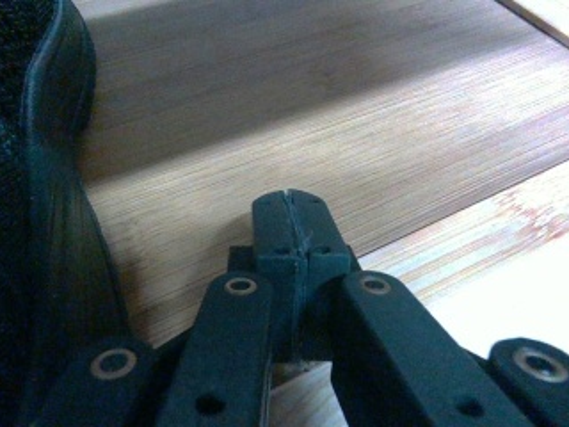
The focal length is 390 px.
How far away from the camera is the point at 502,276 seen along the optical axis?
12.2 cm

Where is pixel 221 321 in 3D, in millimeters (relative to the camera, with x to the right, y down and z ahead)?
(-10, 17, 62)

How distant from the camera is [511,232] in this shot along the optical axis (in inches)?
5.03

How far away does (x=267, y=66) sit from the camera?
0.161m

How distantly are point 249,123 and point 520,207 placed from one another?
9.5 centimetres

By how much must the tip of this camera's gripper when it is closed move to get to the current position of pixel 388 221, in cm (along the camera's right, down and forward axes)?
(3.4, -0.5, 1.2)

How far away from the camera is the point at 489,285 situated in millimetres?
120

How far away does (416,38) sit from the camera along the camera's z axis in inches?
7.03

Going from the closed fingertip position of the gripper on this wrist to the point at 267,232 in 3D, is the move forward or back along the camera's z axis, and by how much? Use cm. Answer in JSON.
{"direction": "back", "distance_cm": 3.1}

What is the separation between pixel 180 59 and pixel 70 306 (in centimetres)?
12.0

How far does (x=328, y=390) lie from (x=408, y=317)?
33 mm

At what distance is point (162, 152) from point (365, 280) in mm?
89

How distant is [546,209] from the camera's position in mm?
133

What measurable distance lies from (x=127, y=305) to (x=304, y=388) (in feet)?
0.172

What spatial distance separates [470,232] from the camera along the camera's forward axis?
0.415 ft

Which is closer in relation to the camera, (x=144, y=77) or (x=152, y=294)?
(x=152, y=294)

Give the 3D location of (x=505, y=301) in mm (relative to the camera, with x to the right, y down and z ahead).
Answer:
(64, 26, 118)

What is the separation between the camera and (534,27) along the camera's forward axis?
18.9 centimetres

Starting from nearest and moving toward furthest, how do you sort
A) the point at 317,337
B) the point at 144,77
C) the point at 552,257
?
1. the point at 317,337
2. the point at 552,257
3. the point at 144,77

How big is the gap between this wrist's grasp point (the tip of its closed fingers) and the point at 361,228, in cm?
2.7

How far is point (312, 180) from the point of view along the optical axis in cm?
13.2

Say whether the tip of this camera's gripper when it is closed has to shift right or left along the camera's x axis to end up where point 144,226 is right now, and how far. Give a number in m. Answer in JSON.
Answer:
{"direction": "left", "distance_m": 0.042}

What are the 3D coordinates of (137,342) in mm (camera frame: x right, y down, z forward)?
(-23, 20, 59)

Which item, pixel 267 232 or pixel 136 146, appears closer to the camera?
pixel 267 232

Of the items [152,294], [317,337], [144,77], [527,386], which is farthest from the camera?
[144,77]
